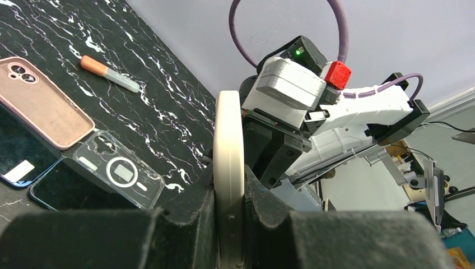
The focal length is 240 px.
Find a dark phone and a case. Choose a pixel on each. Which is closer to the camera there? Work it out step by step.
Dark phone: pixel (28, 154), depth ≈ 31.7 cm
Case: pixel (103, 155), depth ≈ 39.9 cm
Comparison: 31.7 < 39.9
Closer to the camera: dark phone
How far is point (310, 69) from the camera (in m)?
0.240
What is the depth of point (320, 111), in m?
0.341
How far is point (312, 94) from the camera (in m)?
0.181
